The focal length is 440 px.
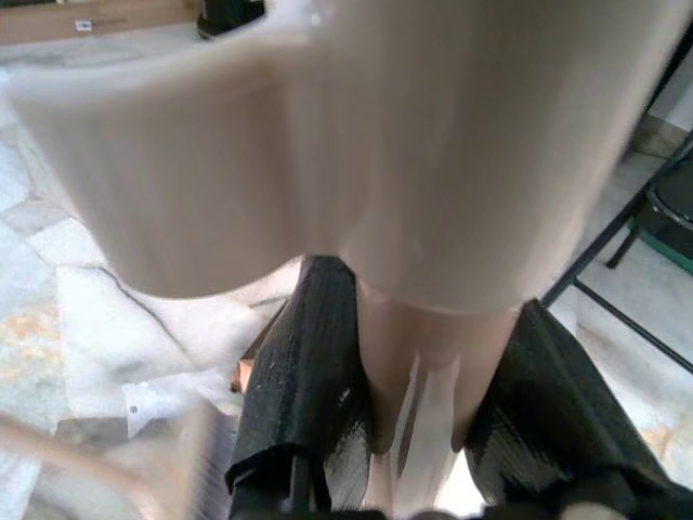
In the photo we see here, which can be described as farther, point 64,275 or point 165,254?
point 64,275

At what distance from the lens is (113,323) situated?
0.823 m

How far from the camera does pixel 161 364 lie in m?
0.775

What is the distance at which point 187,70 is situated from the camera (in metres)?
0.052

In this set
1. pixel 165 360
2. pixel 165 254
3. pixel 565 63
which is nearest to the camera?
pixel 565 63

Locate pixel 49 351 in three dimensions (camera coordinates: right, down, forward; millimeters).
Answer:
(-526, 170, 773)

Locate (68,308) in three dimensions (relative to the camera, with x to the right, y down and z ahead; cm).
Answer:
(-53.1, 10.1, 83.5)

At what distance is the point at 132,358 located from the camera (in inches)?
30.68

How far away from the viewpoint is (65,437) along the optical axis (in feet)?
2.229

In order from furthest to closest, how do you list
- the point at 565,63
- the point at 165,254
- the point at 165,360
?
the point at 165,360
the point at 165,254
the point at 565,63

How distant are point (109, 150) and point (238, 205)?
0.018 m

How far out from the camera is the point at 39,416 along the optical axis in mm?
697

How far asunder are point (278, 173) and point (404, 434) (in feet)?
0.138

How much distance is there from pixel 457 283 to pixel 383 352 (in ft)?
0.047

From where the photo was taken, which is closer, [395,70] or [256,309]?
[395,70]

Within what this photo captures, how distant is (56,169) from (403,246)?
0.165 feet

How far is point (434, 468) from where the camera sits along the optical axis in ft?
0.240

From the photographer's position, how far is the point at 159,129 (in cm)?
5.5

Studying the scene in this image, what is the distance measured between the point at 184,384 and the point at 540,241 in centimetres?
78.0

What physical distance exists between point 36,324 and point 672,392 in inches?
48.20

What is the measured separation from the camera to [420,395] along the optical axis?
6.0cm

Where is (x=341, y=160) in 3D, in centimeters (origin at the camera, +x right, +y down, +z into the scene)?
(-0.1, -1.3, 5.9)

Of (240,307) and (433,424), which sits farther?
(240,307)
